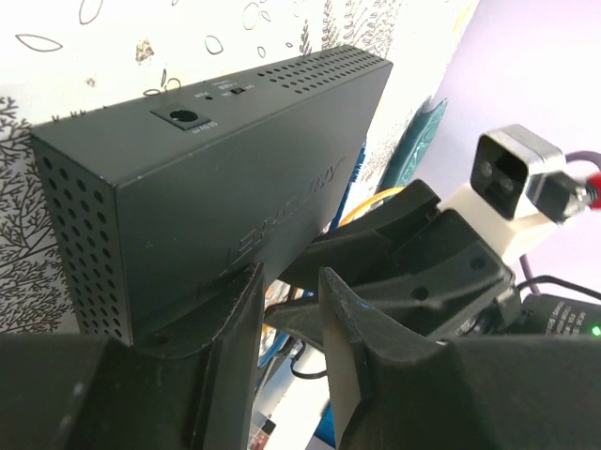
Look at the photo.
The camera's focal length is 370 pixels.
(1) Distance of the red plug from the gripper fingertips? [inches]
Solution: 6.5 in
